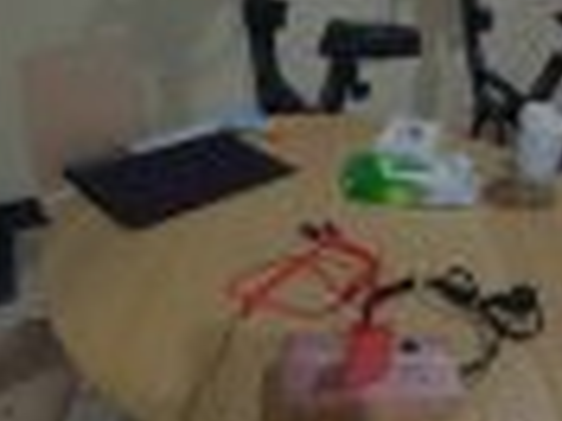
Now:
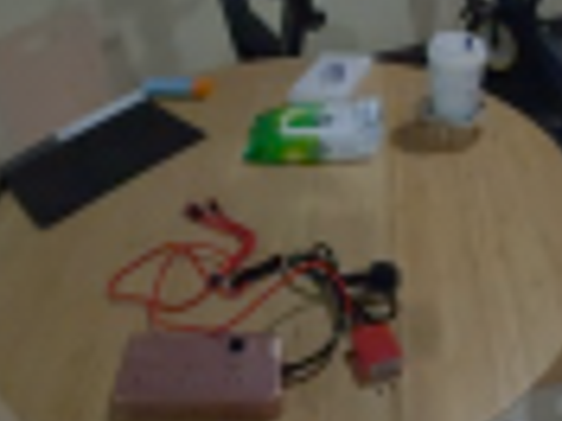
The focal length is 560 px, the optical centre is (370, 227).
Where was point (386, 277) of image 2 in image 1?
[526, 300]
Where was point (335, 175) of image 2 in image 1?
[436, 218]
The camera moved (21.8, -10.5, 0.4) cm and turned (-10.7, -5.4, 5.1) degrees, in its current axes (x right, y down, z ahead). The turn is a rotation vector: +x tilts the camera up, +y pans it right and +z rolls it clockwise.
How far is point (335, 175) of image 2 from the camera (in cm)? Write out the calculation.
Match in image 1: (436, 218)
Lens distortion: small
With the camera's turn undone = (436, 218) rotated by (10.7, 5.4, -5.1) degrees = (487, 102)
Disparity in x = 487 - 335 = 152 px
Pixels from centre = 487 - 370 = 117 px
Depth = (focal length * move right - pixels from centre * move ahead) / disparity = (560 * 21.8 - 117 * 0.4) / 152 = (12208 - 46.8) / 152 = 12161.2 / 152 = 80.0 cm
